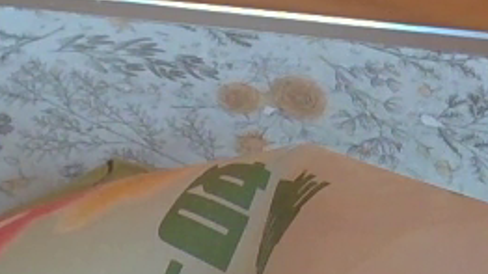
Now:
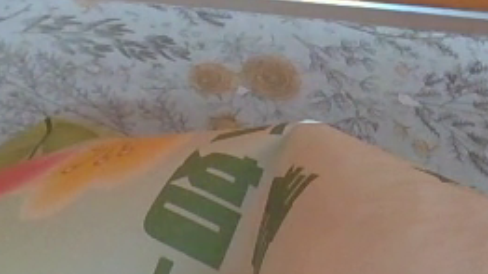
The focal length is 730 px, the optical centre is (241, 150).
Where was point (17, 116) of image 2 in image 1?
[52, 132]
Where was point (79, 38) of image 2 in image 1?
[111, 57]
